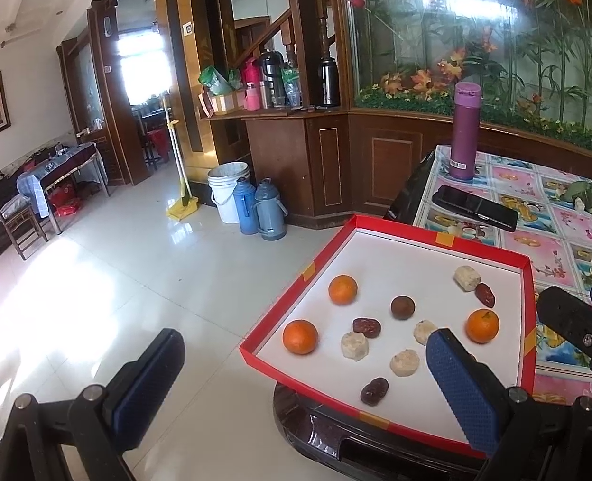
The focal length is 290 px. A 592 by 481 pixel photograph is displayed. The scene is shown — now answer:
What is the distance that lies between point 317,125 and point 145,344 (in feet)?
4.75

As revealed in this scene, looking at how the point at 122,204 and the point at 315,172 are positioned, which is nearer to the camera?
the point at 315,172

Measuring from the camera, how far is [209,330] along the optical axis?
1.29m

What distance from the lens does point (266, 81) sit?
1.68 metres

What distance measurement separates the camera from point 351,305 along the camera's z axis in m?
0.31

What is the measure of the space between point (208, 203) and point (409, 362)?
2358 mm

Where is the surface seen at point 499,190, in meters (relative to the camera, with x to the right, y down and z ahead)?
(0.456, -0.114, 0.534)

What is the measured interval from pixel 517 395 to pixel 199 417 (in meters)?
1.15

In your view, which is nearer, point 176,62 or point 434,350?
point 434,350

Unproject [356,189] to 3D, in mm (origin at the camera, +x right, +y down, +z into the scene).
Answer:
(374, -312, 1754)

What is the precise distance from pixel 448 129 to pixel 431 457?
1.46 metres

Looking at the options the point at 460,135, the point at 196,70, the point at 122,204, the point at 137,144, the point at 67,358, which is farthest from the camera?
the point at 137,144

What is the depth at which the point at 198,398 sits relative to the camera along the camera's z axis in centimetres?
98.9

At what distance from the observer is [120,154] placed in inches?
120.60

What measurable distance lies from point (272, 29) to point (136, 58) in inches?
129.37

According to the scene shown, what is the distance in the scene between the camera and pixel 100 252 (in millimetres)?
2016

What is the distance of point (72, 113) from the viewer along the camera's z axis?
336.0cm

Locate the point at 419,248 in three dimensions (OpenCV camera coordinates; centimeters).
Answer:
(17.0, 1.1, 37.9)

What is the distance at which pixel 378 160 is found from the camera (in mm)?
1563

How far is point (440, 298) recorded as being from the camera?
29.9 centimetres

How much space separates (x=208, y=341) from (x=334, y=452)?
45.05 inches

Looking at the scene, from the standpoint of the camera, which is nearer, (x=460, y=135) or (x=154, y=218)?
(x=460, y=135)

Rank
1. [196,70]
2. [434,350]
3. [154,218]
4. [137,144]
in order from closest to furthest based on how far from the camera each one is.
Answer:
[434,350], [196,70], [154,218], [137,144]
